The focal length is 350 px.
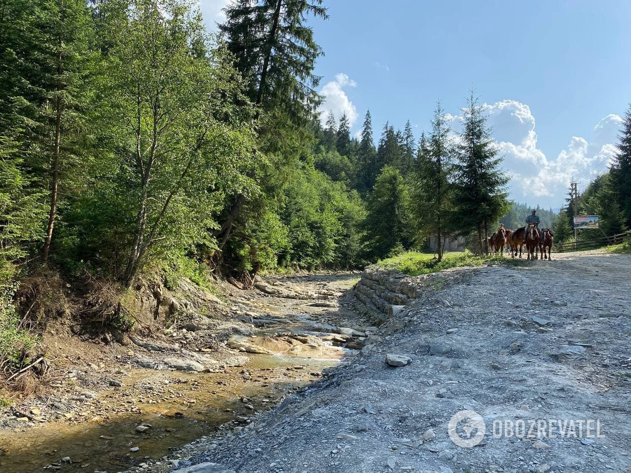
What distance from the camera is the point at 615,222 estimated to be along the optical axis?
118 ft

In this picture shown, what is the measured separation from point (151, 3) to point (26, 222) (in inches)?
308

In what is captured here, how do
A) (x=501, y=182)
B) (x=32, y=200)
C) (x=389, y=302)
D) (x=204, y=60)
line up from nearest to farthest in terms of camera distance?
(x=32, y=200)
(x=204, y=60)
(x=389, y=302)
(x=501, y=182)

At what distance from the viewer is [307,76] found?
20297 mm

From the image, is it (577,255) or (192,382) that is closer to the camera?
(192,382)

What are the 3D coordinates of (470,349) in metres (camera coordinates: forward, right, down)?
(7.25, 3.16, 2.31)

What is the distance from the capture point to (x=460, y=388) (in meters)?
5.73

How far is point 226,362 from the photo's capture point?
420 inches

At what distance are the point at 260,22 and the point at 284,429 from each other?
2063cm

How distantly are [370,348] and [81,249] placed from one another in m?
9.11

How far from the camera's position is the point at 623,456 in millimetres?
3611

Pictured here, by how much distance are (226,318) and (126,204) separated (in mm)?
6417

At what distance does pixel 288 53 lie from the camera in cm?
2000

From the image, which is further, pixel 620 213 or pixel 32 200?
pixel 620 213

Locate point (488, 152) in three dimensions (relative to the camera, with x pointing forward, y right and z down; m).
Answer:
(20.58, 10.05, -4.85)

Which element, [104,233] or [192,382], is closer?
[192,382]

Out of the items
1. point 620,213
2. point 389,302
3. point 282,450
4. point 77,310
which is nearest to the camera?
point 282,450

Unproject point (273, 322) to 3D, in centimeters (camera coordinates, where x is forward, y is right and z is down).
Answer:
(1584, -186, 386)

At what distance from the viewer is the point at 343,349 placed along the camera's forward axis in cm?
1243

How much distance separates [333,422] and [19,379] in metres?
6.83

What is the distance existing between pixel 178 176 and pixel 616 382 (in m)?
11.6

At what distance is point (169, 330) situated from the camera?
12266 mm

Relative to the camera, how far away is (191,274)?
16.2 m
